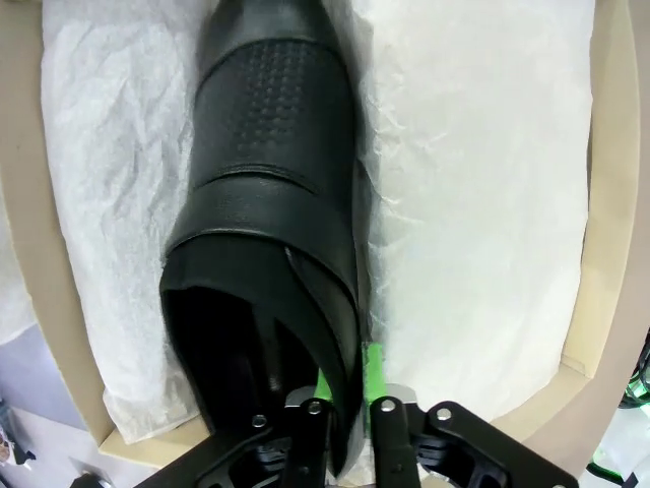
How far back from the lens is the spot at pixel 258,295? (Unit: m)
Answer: 0.087 metres from the camera.
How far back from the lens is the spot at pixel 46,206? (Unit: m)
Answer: 0.192 metres from the camera.
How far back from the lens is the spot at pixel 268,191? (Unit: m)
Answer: 0.097 metres from the camera.
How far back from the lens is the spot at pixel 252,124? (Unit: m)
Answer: 0.102 metres from the camera.
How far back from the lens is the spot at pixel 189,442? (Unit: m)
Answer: 0.238 metres from the camera.
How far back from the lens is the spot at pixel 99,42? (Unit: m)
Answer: 0.158 metres from the camera.
